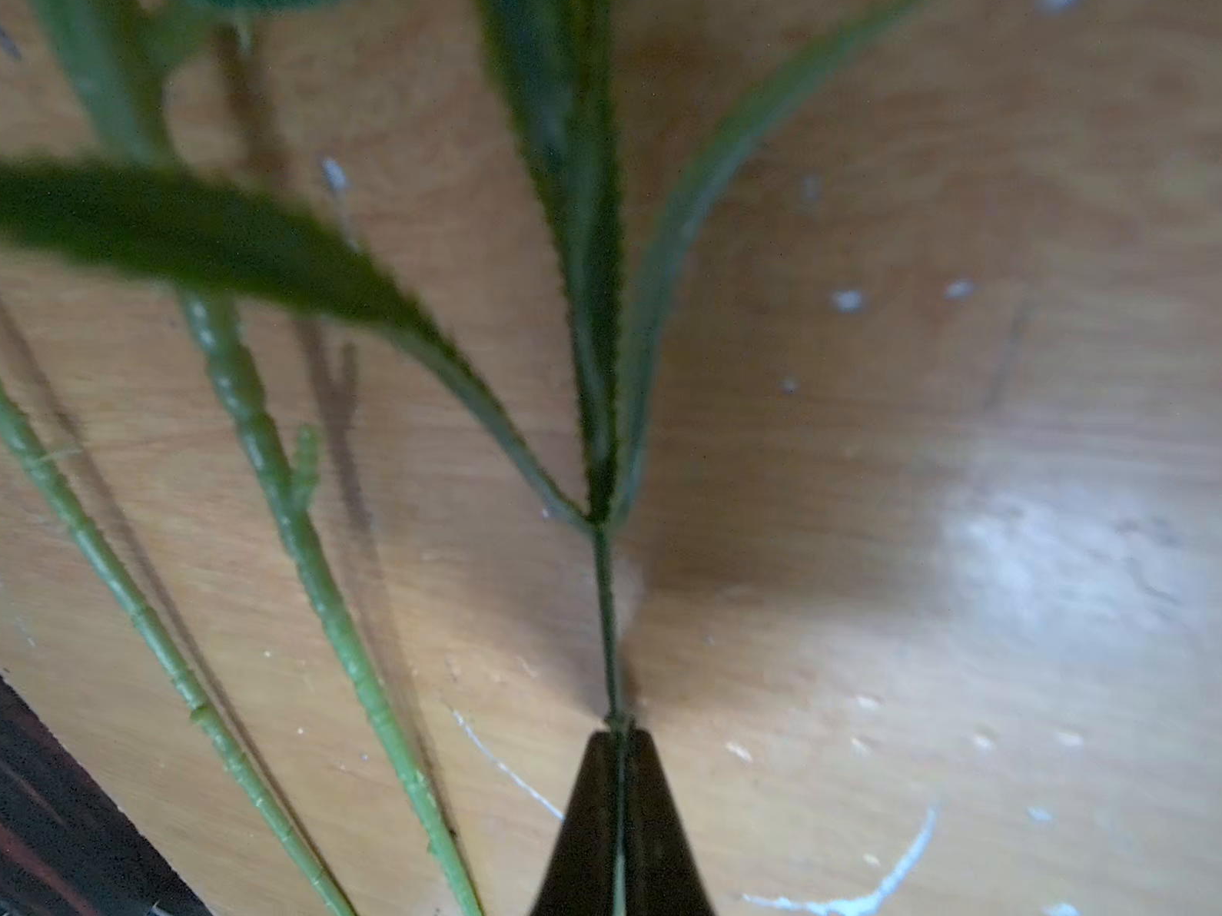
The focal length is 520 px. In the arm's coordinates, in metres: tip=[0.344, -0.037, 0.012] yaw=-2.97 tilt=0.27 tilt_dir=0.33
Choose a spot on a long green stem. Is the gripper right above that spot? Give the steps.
Long green stem: pixel (112, 57)
Spot straight below the gripper: (618, 722)
Offset right in the picture ≈ -0.066 m
Offset up in the picture ≈ 0.101 m
Picture right, in the arm's axes = (cos(yaw), sin(yaw)) = (cos(-2.97), sin(-2.97)) = (-0.985, -0.171)
Picture up, in the arm's axes = (-sin(yaw), cos(yaw)) = (0.171, -0.985)
Move = offset right × picture right + offset up × picture up = -0.066 × (-0.985, -0.171) + 0.101 × (0.171, -0.985) = (0.082, -0.088) m
Target = tip + move = (0.344, -0.037) + (0.082, -0.088) = (0.426, -0.125) m
Length of the move = √(0.082² + (-0.088)²) = 0.120 m
Lined up (within 0.02 m)? 0.120 ≥ 0.02, so no
